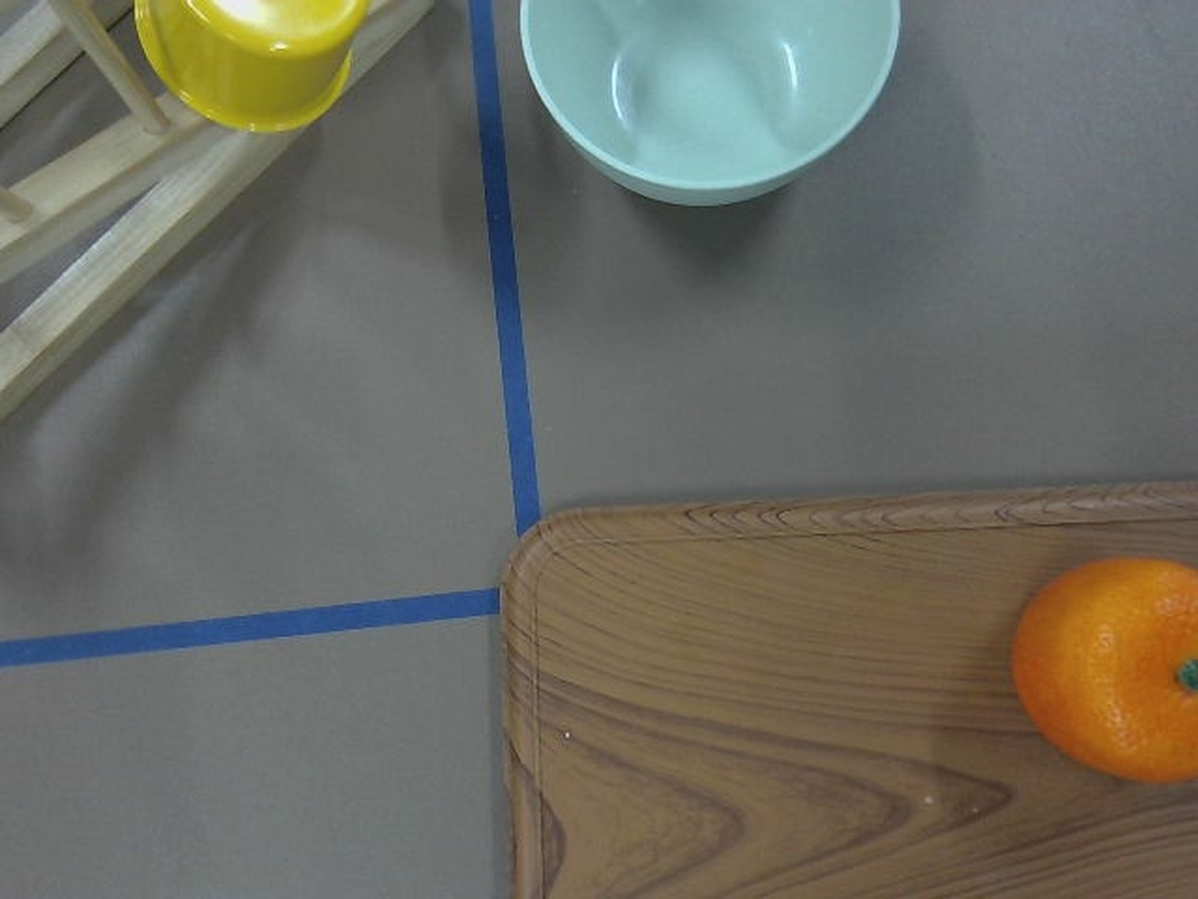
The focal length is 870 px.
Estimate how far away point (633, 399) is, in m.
0.34
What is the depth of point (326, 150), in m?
0.36
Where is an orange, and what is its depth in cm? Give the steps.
Position in the image: (1105, 654)
Opposite edges: (1104, 559), (1104, 770)
Size in the image = 770 - 559 = 211 px
Physical size ~ 6.8 cm
Distance from the camera = focal length * physical size / size in the image = 870 * 6.8 / 211 = 28.0 cm
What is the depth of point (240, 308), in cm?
35.7
